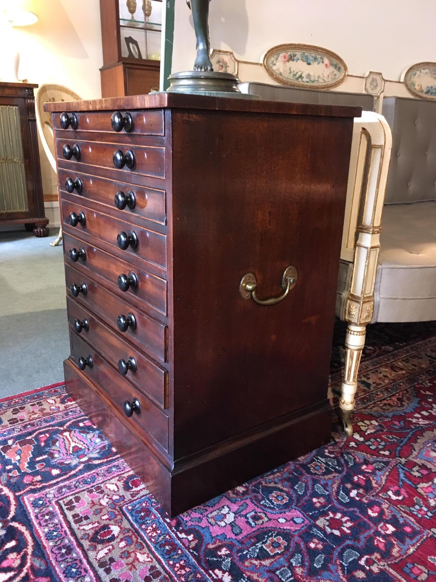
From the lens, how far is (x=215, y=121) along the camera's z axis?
0.84 meters

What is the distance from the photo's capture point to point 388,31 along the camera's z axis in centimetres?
232

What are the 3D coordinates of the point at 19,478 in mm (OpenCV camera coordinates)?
(-465, 439, 1119)

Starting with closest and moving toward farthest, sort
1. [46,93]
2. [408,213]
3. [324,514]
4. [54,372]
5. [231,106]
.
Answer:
1. [231,106]
2. [324,514]
3. [54,372]
4. [408,213]
5. [46,93]

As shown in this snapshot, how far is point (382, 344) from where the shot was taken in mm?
1888

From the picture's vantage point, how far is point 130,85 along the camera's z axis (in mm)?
3348

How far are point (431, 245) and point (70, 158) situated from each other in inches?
41.4

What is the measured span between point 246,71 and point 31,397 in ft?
4.90

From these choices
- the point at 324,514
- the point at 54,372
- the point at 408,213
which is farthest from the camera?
the point at 408,213

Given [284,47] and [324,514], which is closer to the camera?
[324,514]

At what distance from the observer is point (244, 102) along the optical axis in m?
0.85

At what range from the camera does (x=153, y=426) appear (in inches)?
40.9

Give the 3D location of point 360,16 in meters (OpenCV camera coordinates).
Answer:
(0.66, -1.26, 2.21)

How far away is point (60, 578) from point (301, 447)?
0.62 meters

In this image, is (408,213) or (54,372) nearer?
(54,372)

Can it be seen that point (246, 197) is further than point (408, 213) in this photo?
No

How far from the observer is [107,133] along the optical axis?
1011 millimetres

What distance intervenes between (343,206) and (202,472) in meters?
0.67

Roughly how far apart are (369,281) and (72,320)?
2.78ft

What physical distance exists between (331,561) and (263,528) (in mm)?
146

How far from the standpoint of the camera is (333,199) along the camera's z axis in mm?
1076

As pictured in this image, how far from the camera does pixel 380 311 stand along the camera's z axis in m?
1.26

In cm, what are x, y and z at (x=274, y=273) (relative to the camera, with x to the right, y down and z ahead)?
(12, -4, 103)
